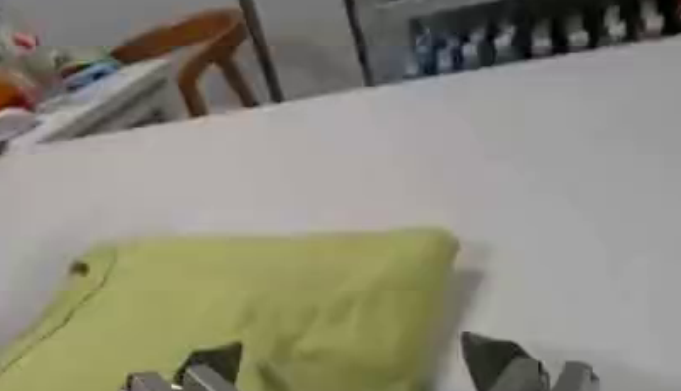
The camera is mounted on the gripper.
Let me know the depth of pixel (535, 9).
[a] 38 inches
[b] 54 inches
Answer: [b]
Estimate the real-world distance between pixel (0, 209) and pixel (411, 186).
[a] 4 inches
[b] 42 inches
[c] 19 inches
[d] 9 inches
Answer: [c]
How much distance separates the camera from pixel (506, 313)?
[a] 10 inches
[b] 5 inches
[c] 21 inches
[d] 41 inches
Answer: [a]
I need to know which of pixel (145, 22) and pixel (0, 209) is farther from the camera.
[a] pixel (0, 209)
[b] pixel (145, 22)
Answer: [b]
